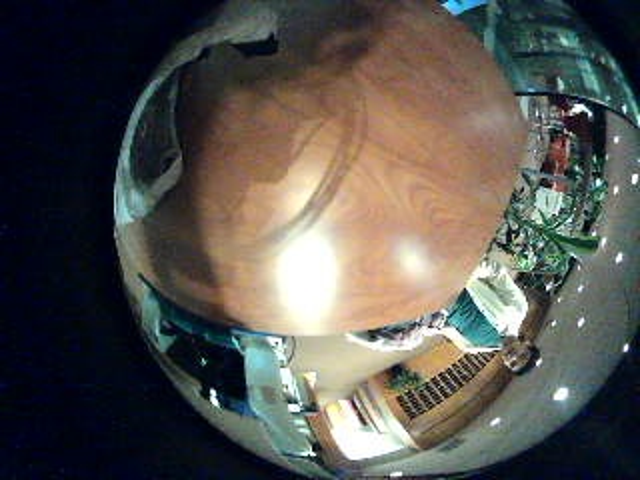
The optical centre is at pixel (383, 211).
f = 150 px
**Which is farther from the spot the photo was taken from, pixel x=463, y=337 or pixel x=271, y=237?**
Pixel x=463, y=337.

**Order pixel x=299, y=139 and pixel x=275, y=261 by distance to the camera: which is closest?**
Pixel x=299, y=139.

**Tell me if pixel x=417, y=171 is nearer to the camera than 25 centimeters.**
Yes.

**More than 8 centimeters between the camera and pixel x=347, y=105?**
Yes.

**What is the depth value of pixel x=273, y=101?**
9.0 centimeters.

